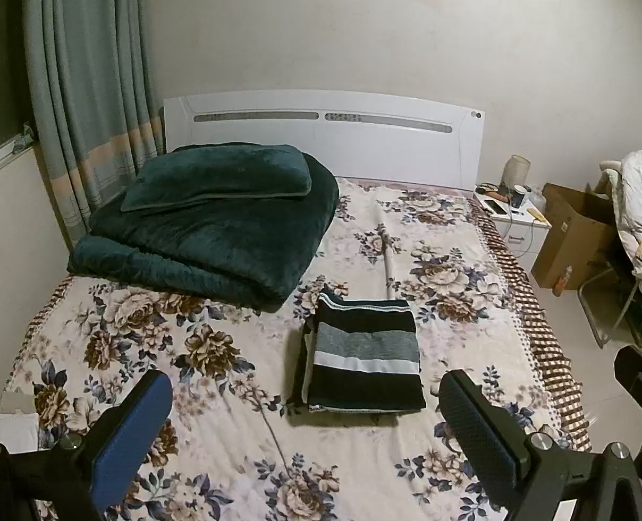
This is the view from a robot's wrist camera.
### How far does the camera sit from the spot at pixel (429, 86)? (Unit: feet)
4.9 feet

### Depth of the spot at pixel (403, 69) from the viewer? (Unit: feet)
4.8 feet

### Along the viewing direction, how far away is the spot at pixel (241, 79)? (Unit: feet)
5.0 feet

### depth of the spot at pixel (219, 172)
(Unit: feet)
3.6 feet

